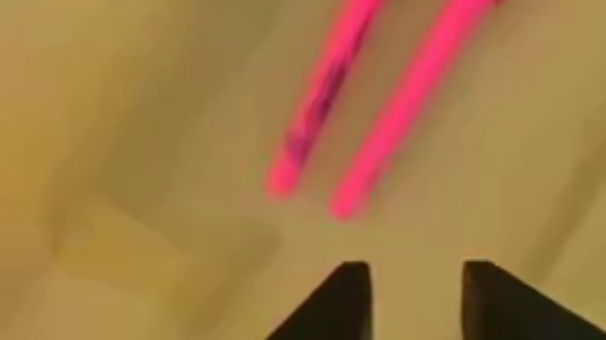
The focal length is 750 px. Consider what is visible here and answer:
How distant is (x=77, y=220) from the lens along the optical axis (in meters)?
0.27

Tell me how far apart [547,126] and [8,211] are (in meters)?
0.17

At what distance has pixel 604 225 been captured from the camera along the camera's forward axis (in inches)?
9.56

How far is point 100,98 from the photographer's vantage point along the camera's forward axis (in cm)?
25.7

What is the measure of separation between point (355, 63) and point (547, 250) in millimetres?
90

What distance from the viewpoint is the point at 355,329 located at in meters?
0.08

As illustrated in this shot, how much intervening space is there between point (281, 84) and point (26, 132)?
0.08 meters

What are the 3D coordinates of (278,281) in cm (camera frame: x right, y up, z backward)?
(-0.8, -3.9, -26.5)

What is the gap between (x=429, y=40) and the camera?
0.764 feet

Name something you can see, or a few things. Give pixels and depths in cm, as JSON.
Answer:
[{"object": "yellow bin", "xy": [91, 144], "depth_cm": 26.1}]

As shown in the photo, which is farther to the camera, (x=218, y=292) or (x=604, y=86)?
(x=218, y=292)

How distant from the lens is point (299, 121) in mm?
246

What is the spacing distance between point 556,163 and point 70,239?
0.546 feet

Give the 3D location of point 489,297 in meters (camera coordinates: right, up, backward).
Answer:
(0.023, -0.016, -0.091)

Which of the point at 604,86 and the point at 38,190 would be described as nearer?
the point at 604,86

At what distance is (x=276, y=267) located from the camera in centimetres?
26.4

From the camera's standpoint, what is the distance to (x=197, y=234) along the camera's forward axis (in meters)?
0.27
